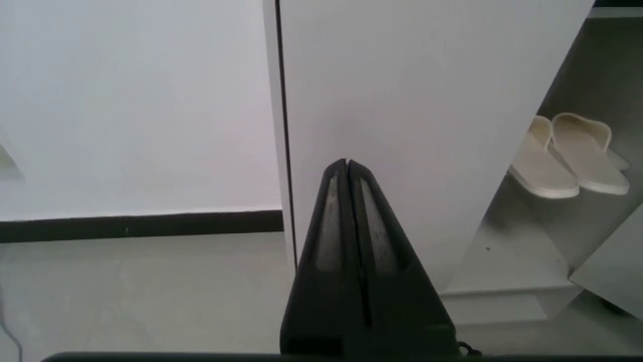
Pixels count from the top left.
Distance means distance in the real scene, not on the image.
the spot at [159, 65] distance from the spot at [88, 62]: 11.3 cm
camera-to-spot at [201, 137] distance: 64.9 cm
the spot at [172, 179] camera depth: 71.3 cm
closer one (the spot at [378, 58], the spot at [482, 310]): the spot at [378, 58]
